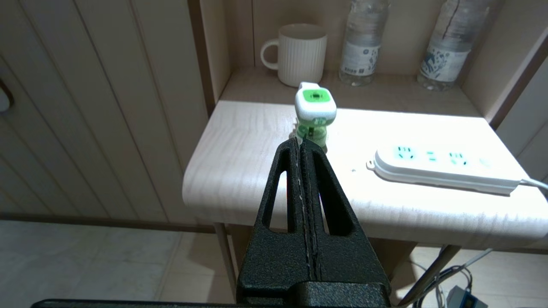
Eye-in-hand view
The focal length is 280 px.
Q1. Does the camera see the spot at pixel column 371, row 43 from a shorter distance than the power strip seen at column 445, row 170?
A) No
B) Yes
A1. A) No

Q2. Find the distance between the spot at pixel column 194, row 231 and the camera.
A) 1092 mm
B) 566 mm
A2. A) 1092 mm

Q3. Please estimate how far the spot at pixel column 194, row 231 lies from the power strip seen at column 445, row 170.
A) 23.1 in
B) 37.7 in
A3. B) 37.7 in

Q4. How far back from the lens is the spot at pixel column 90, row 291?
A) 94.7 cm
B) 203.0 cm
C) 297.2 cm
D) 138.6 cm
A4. A) 94.7 cm

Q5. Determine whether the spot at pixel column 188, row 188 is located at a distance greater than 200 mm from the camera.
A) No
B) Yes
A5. B) Yes

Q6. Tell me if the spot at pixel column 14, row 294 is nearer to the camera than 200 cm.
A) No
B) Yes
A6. B) Yes

